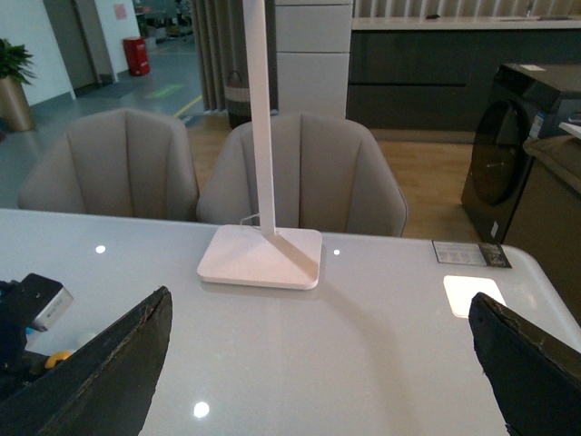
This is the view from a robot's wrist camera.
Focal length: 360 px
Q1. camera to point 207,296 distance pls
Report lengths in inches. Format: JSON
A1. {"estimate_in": 25.1}

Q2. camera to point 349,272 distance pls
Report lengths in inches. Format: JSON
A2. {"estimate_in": 27.0}

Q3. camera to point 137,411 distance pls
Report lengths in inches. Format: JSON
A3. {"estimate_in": 3.2}

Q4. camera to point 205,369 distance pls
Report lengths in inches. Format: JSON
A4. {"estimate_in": 20.4}

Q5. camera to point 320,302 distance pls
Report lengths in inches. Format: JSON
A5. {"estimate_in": 24.5}

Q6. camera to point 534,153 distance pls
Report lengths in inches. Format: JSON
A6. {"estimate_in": 59.1}

